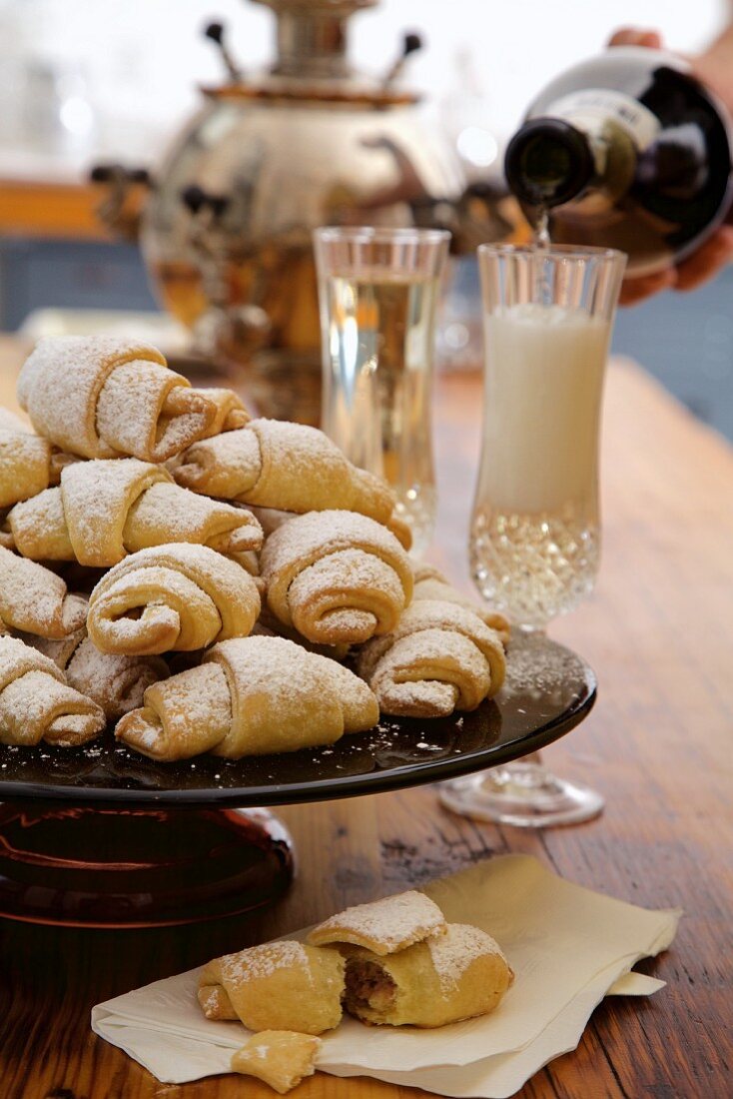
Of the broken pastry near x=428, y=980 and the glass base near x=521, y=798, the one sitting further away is the glass base.
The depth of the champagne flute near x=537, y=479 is 30.3 inches.
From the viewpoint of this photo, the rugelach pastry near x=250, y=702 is 23.5 inches away.
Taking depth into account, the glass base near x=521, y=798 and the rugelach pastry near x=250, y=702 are 7.0 inches apart.
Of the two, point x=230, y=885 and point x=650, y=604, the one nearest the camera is point x=230, y=885.
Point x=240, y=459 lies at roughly 25.7 inches from the camera.
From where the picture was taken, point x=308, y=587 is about 24.9 inches away.
